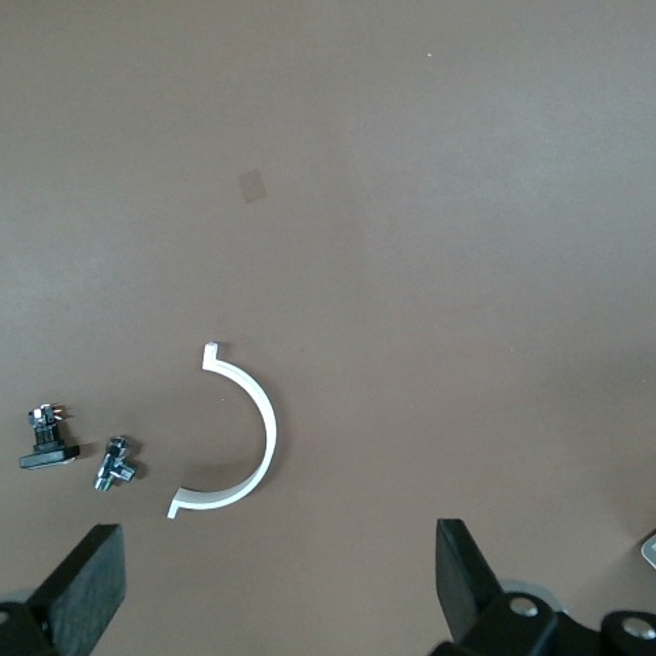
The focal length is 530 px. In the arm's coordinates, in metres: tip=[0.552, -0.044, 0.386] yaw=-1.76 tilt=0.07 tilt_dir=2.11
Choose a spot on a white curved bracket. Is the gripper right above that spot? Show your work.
White curved bracket: at (192, 499)
Going straight down, the gripper lands at: (325, 343)
Gap right in the picture ≈ -0.146 m
Gap up in the picture ≈ -0.167 m
Picture right, in the arm's axes = (cos(yaw), sin(yaw)) = (cos(-1.76), sin(-1.76)) = (-0.188, -0.982)
Picture up, in the arm's axes = (-sin(yaw), cos(yaw)) = (0.982, -0.188)
Move = gap right × picture right + gap up × picture up = -0.146 × (-0.188, -0.982) + (-0.167) × (0.982, -0.188) = (-0.137, 0.175) m
New position = tip + move = (0.552, -0.044) + (-0.137, 0.175) = (0.415, 0.131) m
Length of the move = √((-0.137)² + 0.175²) = 0.222 m
Lined up (within 0.02 m)? 0.222 ≥ 0.02, so no
